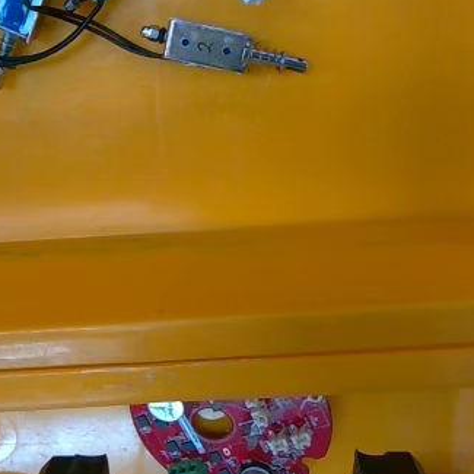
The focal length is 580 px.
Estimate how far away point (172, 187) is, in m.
0.234
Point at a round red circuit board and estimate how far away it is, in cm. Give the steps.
Location: (279, 435)
Edge pixels: (151, 452), (329, 444)
Size in the image = √((329 − 151)² + (452 − 444)²) = 178 px
Physical size ≈ 8.4 cm
Depth = focal length × physical size ÷ size in the image = 580 × 8.4 ÷ 178 = 27.4 cm
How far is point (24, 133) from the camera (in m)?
0.227
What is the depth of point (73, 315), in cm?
18.8
